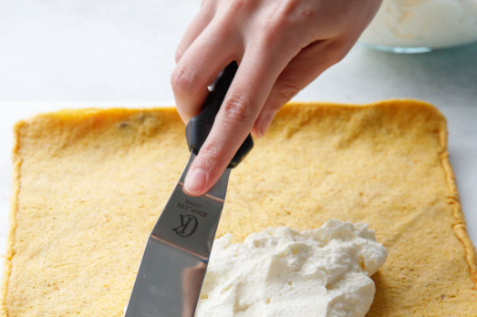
Say the depth of the black spatula handle near <211, 113>. No need to be exact. Answer: 638 millimetres
Depth check: is the point at <268, 55> in front of the point at <171, 168> from the camera's point of view? Reply YES or NO. Answer: YES
distance from camera to the point at <21, 190>? No need to be exact. Answer: 764 millimetres
Report the depth value at the point at <64, 301>. No need to be exact. Answer: 693 millimetres
What distance is there between the black spatula handle near <211, 113> and the point at <64, 301>? No need to be exact. Answer: 147 millimetres
Distance from the point at <268, 55> to the point at <171, 168>? No need to be exact. Answer: 175 millimetres
